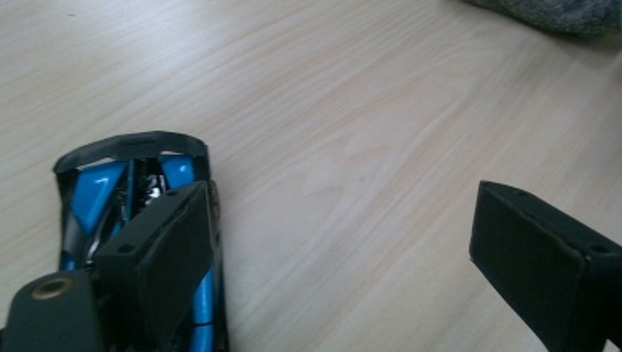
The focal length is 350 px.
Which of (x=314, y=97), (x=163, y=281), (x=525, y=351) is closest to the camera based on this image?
(x=163, y=281)

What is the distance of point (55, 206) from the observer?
17.5cm

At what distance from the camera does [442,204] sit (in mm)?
194

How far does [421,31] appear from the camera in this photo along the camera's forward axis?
267 mm

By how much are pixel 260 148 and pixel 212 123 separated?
3.5 cm

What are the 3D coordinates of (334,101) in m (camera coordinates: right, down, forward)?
(0.015, -0.049, 0.225)

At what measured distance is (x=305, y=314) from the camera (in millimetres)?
160

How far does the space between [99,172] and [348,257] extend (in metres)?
0.124

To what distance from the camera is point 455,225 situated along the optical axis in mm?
188

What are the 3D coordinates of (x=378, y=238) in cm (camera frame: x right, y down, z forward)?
(3.5, 3.3, 18.1)

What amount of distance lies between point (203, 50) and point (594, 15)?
280 mm

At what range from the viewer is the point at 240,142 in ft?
0.667

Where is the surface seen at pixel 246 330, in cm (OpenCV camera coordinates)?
(-2.9, 7.0, 15.4)

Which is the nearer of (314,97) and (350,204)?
(350,204)

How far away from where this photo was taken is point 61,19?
243 millimetres

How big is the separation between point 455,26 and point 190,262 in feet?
0.905

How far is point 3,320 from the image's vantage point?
148mm

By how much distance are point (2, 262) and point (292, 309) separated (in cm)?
14.0

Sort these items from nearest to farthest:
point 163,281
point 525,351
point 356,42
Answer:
point 163,281
point 525,351
point 356,42

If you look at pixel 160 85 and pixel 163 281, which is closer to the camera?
pixel 163 281

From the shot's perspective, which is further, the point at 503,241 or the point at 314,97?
the point at 314,97

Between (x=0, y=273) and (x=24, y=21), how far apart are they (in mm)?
184

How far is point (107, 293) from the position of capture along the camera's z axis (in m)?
0.064
